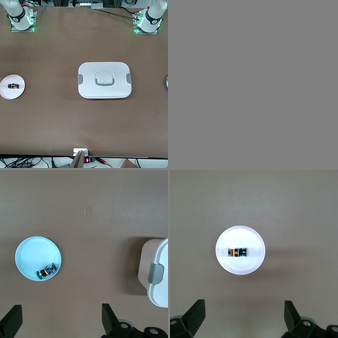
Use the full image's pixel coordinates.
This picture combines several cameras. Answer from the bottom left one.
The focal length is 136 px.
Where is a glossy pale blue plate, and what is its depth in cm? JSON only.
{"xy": [29, 254], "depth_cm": 56.1}
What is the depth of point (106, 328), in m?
0.128
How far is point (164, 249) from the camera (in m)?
0.408
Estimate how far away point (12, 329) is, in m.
0.127
